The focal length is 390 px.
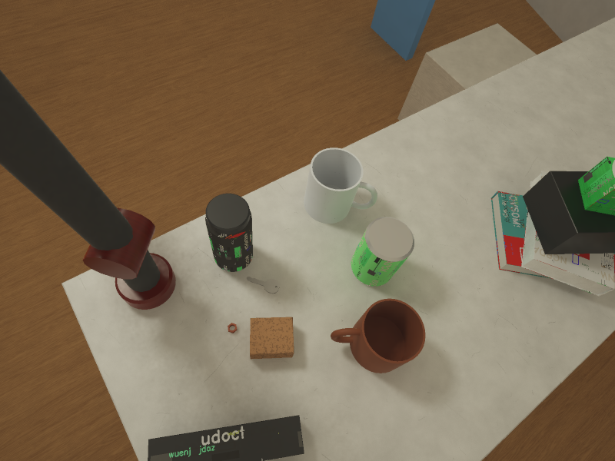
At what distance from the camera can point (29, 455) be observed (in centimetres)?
122.9

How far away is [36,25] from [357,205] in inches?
93.15

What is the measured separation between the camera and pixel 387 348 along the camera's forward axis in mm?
604

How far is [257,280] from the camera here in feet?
2.083

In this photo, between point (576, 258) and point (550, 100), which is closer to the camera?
point (576, 258)

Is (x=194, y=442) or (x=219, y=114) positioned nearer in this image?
(x=194, y=442)

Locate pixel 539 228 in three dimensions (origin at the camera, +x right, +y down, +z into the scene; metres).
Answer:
(0.389, -0.003, 0.661)

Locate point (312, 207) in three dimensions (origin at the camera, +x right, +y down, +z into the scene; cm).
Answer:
(0.9, -3.9, 68.0)

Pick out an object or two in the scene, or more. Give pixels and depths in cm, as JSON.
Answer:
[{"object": "mug", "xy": [338, 177], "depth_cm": 71.2}, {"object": "box", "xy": [232, 442], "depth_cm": 49.1}, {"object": "jar", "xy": [230, 231], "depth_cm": 51.9}, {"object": "key", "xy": [267, 284], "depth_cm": 63.3}]

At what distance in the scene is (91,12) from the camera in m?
2.225

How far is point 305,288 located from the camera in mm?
640

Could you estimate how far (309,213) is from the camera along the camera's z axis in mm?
701

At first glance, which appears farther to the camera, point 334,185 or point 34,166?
point 334,185

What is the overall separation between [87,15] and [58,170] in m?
2.419

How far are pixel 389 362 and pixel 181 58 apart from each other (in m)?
2.107

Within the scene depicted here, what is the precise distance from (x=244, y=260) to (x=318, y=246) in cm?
13.5

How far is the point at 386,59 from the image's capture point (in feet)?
7.589

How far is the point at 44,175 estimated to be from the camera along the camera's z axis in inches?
13.23
